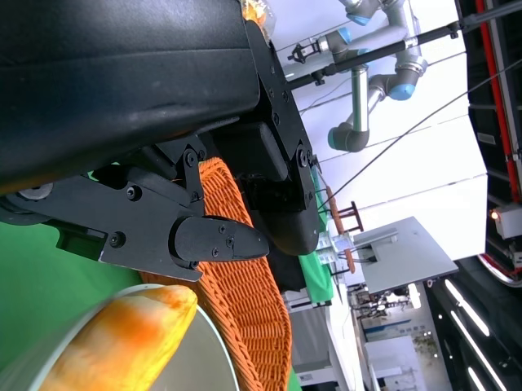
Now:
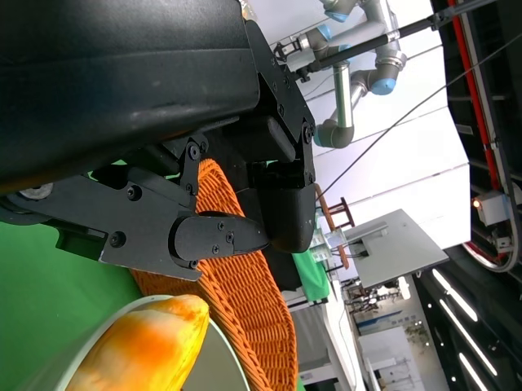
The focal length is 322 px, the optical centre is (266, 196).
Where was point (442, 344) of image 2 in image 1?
[451, 356]
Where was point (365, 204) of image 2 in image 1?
[377, 208]
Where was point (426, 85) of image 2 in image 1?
[445, 92]
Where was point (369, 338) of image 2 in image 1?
[375, 345]
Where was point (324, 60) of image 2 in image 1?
[341, 64]
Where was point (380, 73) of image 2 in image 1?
[399, 78]
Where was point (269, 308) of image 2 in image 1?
[267, 305]
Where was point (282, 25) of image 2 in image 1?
[303, 27]
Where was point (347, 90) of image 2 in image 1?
[364, 94]
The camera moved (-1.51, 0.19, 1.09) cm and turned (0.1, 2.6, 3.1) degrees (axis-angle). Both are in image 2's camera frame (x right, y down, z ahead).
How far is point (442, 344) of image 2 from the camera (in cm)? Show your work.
Same point in image 1: (451, 356)
Lens distortion: small
Corrected for the turn = (451, 356) rotated by (-0.1, -2.6, -3.1) degrees = (440, 343)
Disparity in x = 440 - 442 = -2 px, too small to triangulate
Estimated depth ~ 457.3 cm
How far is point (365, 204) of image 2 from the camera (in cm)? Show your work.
Same point in image 1: (377, 208)
Lens distortion: small
Corrected for the turn = (377, 208) rotated by (-0.1, -2.6, -3.1) degrees = (361, 203)
Disparity in x = 361 - 365 = -4 px, too small to triangulate
Estimated depth ~ 198.0 cm
